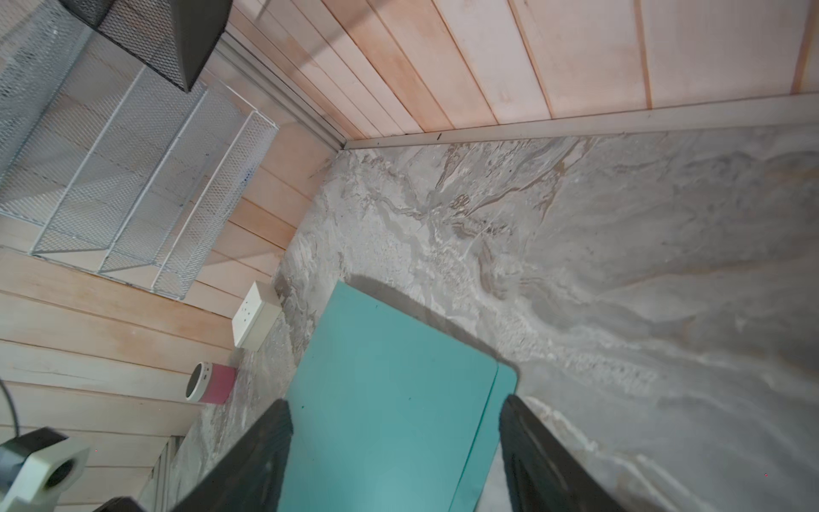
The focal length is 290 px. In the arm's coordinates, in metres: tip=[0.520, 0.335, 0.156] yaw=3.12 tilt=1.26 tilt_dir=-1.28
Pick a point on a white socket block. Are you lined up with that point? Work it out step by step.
White socket block: at (260, 310)
Going straight down, the gripper lands at: (540, 447)
Gap right in the image ≈ -0.385 m
Gap up in the image ≈ 0.209 m
Image right, in the arm's axes = (cos(yaw), sin(yaw)) = (cos(3.12), sin(3.12)) = (-1.000, 0.022)
Image up, in the arm's axes = (-sin(yaw), cos(yaw)) = (-0.022, -1.000)
Move = gap right × image right + gap up × image up = -0.385 × (-1.000, 0.022) + 0.209 × (-0.022, -1.000) = (0.380, -0.217) m
Goal = tip + move = (0.520, 0.335) + (0.380, -0.217) = (0.900, 0.118) m
Length of the move = √(0.380² + (-0.217)²) = 0.438 m
Lined up (within 0.02 m)? 0.438 ≥ 0.02, so no
